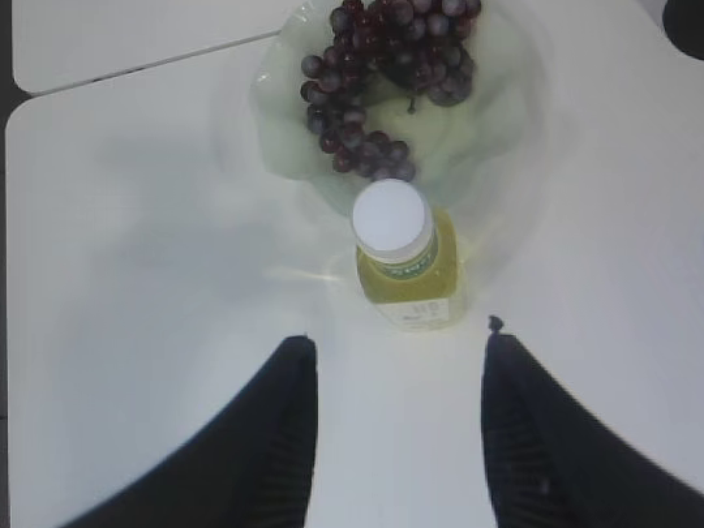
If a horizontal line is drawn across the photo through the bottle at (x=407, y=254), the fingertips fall below it.
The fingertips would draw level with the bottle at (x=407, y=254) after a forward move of 19.2 cm.
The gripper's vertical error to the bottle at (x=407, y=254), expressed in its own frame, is 6.2 cm down.
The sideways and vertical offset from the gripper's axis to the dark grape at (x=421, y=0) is 2.1 cm to the right and 4.9 cm up.
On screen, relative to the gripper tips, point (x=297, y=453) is lower.
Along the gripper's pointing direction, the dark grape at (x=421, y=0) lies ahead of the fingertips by 40.7 cm.
